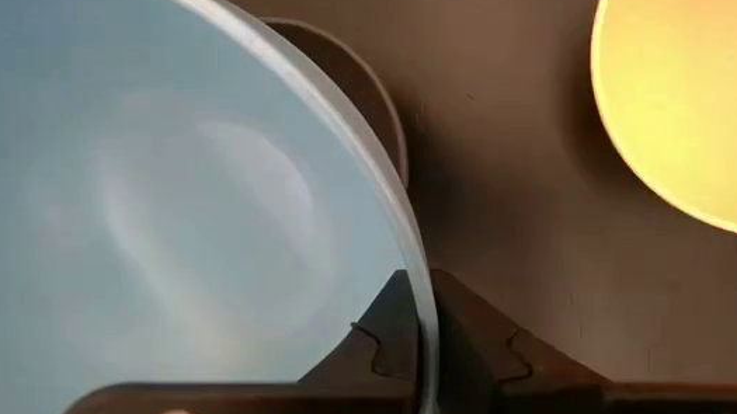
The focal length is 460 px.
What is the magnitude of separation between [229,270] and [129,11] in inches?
3.08

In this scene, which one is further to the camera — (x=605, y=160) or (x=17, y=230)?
(x=605, y=160)

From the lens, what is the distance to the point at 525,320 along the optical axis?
0.903 feet

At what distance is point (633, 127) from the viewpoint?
0.206m

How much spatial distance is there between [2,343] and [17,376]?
1.1 cm

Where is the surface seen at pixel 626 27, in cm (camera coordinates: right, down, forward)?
(11.5, -8.0, 20.1)

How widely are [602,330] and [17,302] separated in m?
0.277

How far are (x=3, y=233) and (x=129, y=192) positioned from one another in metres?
0.037

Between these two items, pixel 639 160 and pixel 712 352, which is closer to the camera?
pixel 639 160

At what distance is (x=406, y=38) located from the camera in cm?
29.2

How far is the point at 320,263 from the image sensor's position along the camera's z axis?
0.139 metres

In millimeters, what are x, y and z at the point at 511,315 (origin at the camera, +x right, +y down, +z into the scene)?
(88, 66, 277)

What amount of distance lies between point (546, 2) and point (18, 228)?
271mm

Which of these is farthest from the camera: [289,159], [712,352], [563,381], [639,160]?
[712,352]

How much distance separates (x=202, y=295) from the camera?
0.495 feet

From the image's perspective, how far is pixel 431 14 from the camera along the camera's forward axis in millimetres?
284

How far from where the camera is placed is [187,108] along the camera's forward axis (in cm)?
13.1

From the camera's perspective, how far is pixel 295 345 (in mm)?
143

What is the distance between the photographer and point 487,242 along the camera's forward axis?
280mm

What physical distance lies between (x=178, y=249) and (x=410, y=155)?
0.569 feet

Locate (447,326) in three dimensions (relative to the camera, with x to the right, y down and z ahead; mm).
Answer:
(14, 22, 82)

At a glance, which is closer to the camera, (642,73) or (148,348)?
(148,348)

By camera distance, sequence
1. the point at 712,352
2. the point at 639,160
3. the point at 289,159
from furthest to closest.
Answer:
the point at 712,352 > the point at 639,160 > the point at 289,159
